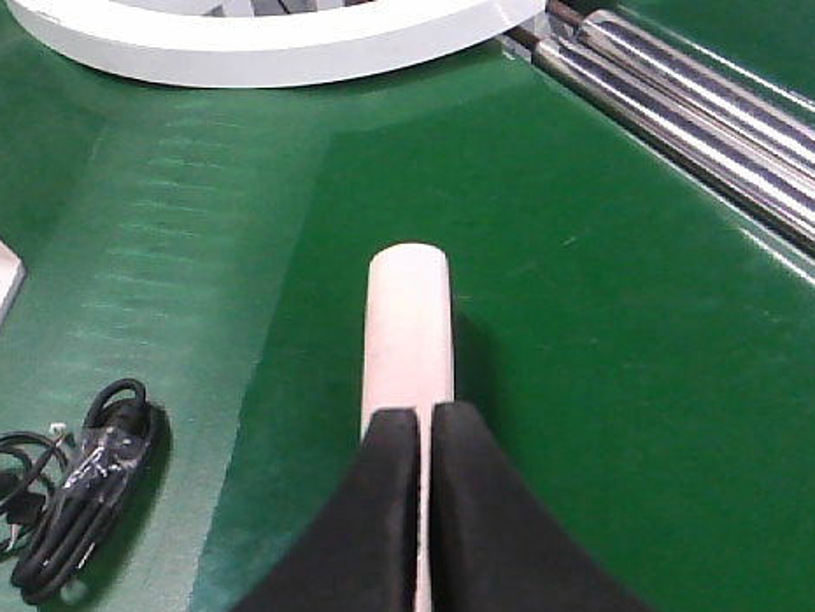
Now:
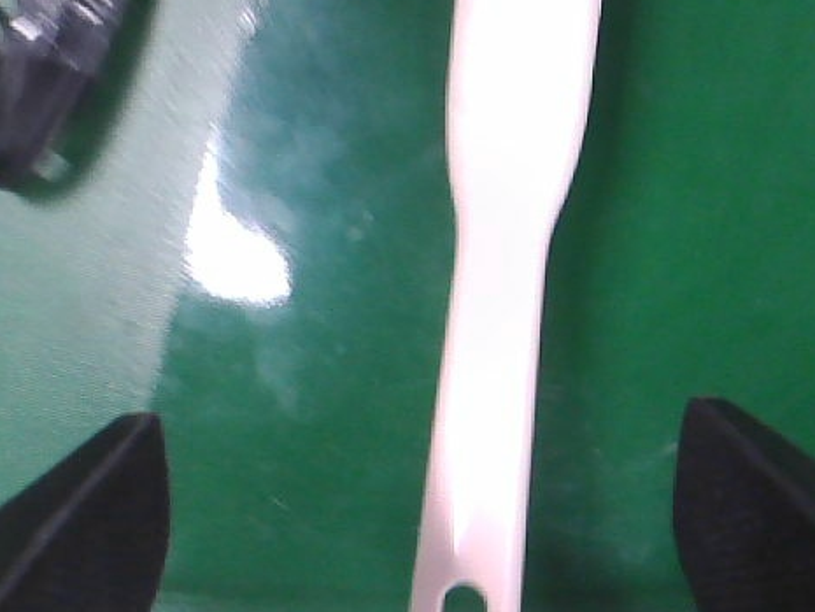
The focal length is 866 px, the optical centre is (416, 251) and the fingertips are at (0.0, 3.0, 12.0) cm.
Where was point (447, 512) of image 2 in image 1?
out of view
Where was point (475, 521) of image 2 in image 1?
out of view
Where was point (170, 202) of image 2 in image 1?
[164, 607]
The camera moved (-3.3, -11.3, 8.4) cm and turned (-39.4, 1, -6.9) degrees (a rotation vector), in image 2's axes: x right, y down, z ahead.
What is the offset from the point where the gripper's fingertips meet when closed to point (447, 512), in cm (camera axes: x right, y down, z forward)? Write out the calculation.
In image 1: out of view, so can't triangulate
Depth ≈ 20.7 cm
Right of the camera = (x - centre x) × depth / focal length = (447 - 416) × 20.7 / 866 = 0.7 cm
Down from the camera = (y - centre y) × depth / focal length = (512 - 251) × 20.7 / 866 = 6.2 cm
Offset = (right, down, depth) - fingertips = (0.7, 6.2, 20.7) - (0.0, 3.0, 12.0) = (0.7, 3.2, 8.7) cm
Between the fingers? no
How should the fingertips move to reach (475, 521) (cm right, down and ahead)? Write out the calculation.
In image 1: out of view, so can't triangulate
Depth ≈ 20.6 cm
Right of the camera = (x - centre x) × depth / focal length = (475 - 416) × 20.6 / 866 = 1.4 cm
Down from the camera = (y - centre y) × depth / focal length = (521 - 251) × 20.6 / 866 = 6.4 cm
Offset = (right, down, depth) - fingertips = (1.4, 6.4, 20.6) - (0.0, 3.0, 12.0) = (1.4, 3.4, 8.6) cm
Between the fingers? no
